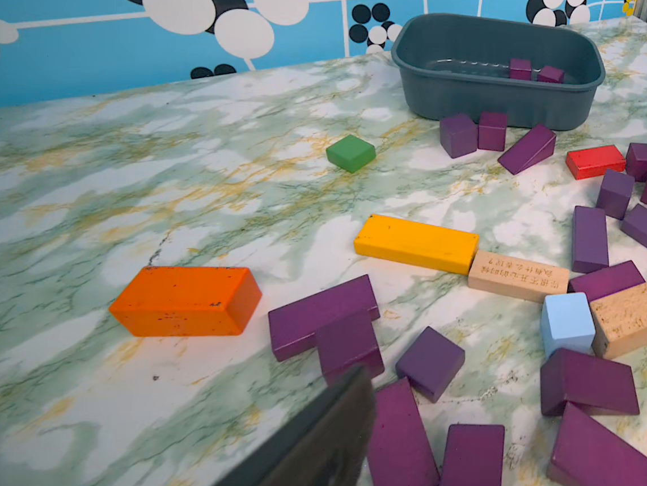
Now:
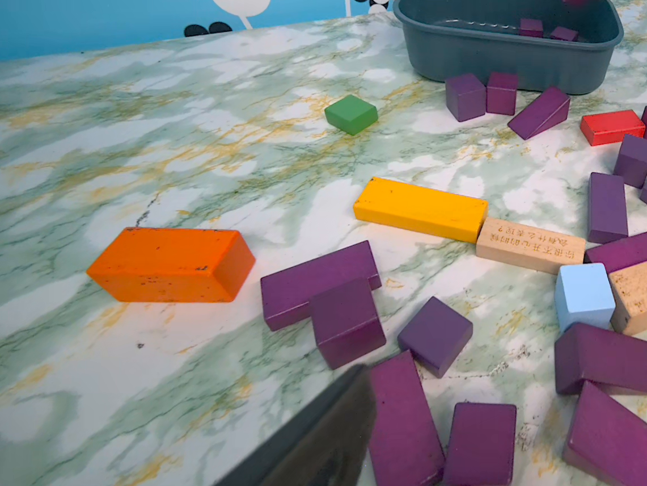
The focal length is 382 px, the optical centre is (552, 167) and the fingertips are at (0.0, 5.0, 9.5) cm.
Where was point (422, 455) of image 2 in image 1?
[419, 474]
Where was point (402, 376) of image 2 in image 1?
[400, 401]
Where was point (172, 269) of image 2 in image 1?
[187, 306]
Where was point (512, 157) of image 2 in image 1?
[502, 192]
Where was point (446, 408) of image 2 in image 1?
[440, 430]
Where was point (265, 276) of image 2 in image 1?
[271, 310]
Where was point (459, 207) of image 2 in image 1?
[452, 241]
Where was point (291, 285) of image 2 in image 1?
[297, 318]
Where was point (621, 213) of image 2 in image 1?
[603, 244]
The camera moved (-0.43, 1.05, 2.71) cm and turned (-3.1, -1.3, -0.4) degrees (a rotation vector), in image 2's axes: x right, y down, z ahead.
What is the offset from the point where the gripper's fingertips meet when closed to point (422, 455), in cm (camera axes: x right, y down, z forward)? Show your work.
Same point in image 1: (419, 474)
Lens distortion: small, but non-square pixels can throw off triangulation
Depth ≈ 17.7 cm
Right of the camera ≈ -6.0 cm
Down from the camera ≈ 12.5 cm
Offset = (right, down, depth) - fingertips = (-6.0, 12.5, 17.7) - (0.0, 5.0, 9.5) = (-6.0, 7.5, 8.2) cm
Between the fingers? no
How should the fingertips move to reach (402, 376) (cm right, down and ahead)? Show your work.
Same point in image 1: (400, 401)
Lens distortion: small
With the camera's turn undone = (400, 401) rotated by (3.1, 1.3, 0.4) degrees = (413, 371)
Parallax in x = 413 - 402 = 11 px
Pixels from centre = 413 - 552 = -139 px
Depth = (focal length * move right - pixels from centre * move ahead) / parallax = (382 * (-0.43) - (-139) * 2.71) / 11 = (-164.26 - (-376.69)) / 11 = 212.43 / 11 = 19.3 cm
Right of the camera ≈ -7.6 cm
Down from the camera ≈ 9.9 cm
Offset = (right, down, depth) - fingertips = (-7.6, 9.9, 19.3) - (0.0, 5.0, 9.5) = (-7.6, 4.9, 9.8) cm
Between the fingers? no
